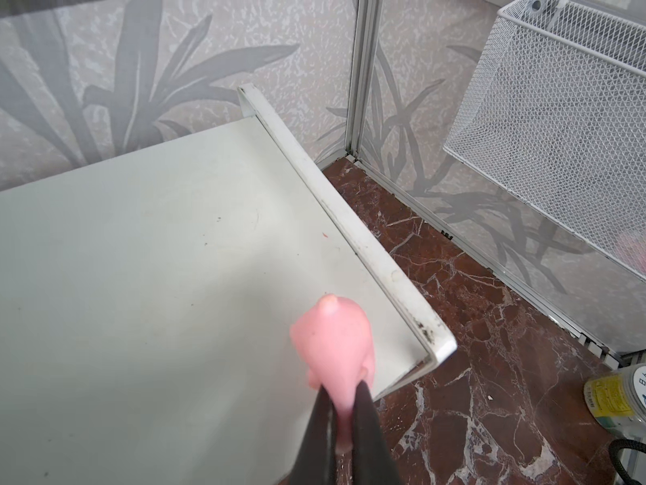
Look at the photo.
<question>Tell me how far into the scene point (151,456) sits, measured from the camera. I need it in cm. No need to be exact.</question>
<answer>11 cm.</answer>
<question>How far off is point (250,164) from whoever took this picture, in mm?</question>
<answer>188 mm.</answer>
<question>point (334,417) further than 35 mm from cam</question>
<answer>Yes.</answer>
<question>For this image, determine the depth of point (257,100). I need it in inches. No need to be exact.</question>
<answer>7 in.</answer>
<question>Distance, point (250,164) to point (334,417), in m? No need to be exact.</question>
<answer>0.16 m.</answer>
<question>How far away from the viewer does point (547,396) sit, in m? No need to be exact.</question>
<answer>0.41 m.</answer>
